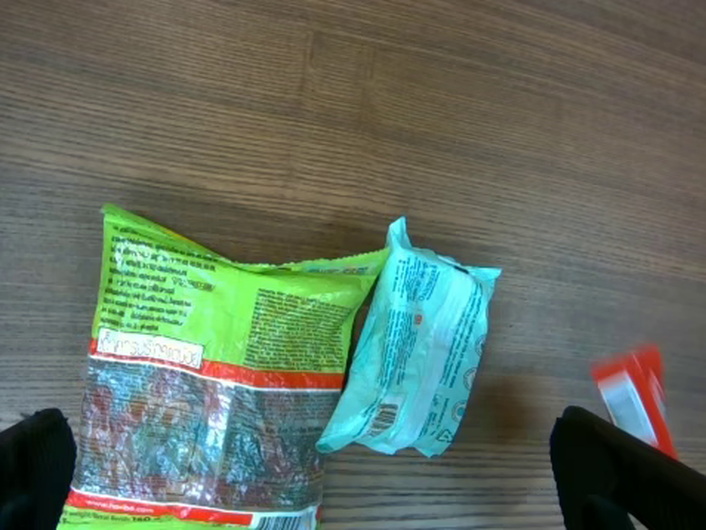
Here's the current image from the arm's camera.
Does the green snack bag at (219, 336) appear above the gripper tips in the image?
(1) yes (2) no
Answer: (1) yes
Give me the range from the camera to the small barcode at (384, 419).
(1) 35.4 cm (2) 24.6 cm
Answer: (2) 24.6 cm
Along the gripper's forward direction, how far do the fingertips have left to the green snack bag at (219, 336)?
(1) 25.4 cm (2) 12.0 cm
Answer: (2) 12.0 cm
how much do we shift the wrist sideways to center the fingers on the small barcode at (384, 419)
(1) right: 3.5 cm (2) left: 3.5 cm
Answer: (1) right: 3.5 cm
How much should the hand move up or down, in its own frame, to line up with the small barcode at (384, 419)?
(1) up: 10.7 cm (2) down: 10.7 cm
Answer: (2) down: 10.7 cm
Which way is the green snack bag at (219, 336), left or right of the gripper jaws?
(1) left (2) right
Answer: (1) left
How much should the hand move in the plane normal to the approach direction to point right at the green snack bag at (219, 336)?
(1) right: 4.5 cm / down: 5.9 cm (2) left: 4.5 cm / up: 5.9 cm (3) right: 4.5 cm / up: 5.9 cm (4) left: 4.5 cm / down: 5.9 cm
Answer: (4) left: 4.5 cm / down: 5.9 cm
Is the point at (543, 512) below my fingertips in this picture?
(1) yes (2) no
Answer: (1) yes
